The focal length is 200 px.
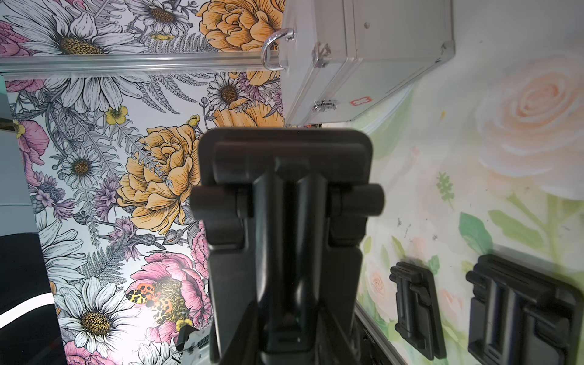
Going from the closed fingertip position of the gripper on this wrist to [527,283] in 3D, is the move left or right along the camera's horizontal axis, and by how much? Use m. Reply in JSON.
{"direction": "right", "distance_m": 0.206}

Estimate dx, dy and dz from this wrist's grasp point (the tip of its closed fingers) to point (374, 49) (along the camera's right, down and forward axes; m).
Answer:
(0.092, -0.191, 0.122)

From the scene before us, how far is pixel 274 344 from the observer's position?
76 millimetres

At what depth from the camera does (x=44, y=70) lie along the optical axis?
595 mm

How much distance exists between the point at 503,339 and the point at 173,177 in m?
0.792

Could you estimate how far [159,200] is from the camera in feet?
2.293

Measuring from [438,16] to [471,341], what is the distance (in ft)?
1.115

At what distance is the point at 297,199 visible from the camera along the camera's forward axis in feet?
0.226

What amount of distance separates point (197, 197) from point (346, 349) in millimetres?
66

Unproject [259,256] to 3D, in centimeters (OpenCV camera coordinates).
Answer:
(-1.0, 2.2, 7.4)

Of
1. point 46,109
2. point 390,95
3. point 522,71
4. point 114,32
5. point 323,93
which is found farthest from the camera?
point 46,109

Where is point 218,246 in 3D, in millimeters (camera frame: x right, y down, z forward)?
(-26, 20, 78)

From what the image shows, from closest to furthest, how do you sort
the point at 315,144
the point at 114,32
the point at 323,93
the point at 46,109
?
the point at 315,144 → the point at 323,93 → the point at 114,32 → the point at 46,109

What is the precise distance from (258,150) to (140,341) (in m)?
1.017

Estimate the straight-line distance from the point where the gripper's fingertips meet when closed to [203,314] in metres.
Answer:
0.840

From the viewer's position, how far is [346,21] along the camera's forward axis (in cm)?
21.0

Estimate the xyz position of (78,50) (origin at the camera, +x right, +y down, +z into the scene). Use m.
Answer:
(-0.578, -0.363, 0.567)

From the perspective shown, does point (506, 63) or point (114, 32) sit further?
point (114, 32)

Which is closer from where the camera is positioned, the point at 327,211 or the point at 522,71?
the point at 327,211

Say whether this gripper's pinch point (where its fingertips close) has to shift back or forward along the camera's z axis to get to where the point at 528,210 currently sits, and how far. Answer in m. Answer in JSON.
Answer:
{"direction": "forward", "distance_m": 0.087}

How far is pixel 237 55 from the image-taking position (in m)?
0.642

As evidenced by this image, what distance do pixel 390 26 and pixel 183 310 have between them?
93.4cm

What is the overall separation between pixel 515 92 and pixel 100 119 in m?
0.932

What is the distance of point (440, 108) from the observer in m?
0.253

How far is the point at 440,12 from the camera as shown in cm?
22.5

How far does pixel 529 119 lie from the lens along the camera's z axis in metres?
0.176

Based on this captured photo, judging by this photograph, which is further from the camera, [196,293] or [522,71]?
[196,293]
